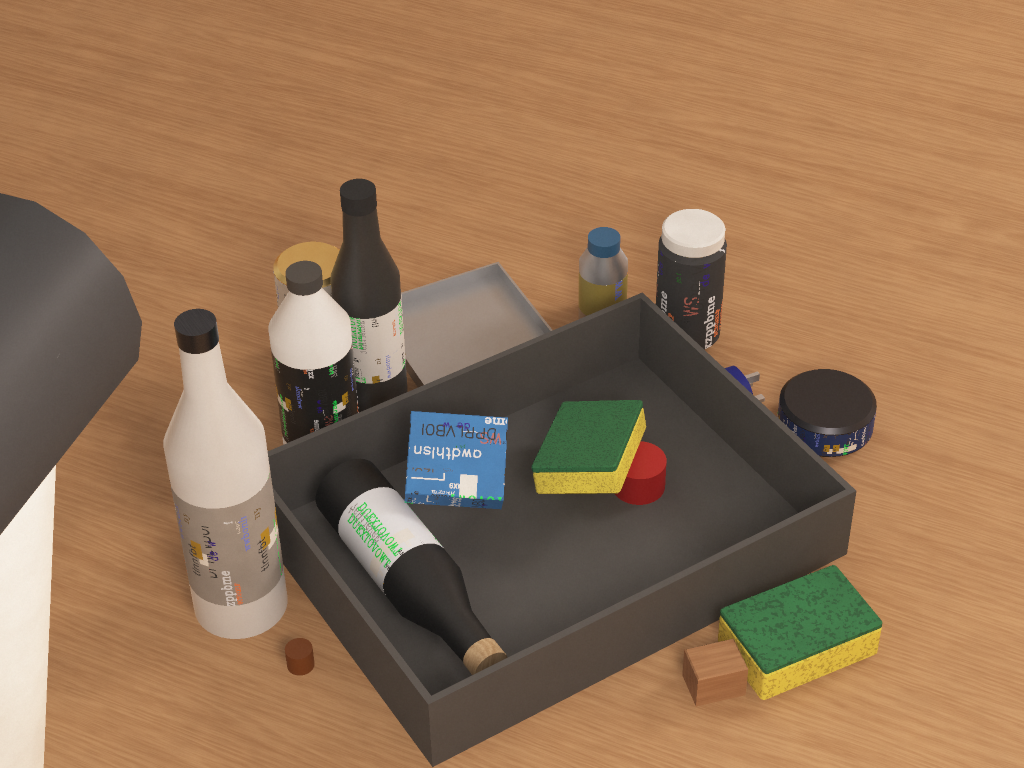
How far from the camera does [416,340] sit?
5.927 feet

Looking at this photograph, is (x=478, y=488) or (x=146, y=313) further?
(x=146, y=313)

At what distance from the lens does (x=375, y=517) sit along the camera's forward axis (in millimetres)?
1556

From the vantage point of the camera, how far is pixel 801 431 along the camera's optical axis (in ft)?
5.493

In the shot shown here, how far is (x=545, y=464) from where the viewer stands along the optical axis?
159.1cm

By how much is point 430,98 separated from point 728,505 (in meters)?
0.685

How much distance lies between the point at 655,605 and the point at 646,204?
594 mm

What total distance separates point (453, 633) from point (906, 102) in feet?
3.005

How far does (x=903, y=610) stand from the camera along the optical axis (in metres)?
1.556

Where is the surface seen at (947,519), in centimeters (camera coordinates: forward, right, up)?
(163.0, 36.9, -11.5)

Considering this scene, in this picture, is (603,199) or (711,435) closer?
(711,435)

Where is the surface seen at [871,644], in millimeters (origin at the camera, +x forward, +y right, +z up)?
(1508, 282, -204)

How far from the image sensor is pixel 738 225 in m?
1.935

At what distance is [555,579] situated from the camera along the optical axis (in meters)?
1.582

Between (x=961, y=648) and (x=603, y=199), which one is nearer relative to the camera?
(x=961, y=648)

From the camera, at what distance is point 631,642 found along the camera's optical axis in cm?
149.9

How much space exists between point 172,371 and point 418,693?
0.508 metres

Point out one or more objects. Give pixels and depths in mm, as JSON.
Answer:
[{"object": "box", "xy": [456, 460], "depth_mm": 1566}, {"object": "cap", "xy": [299, 656], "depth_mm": 1503}]
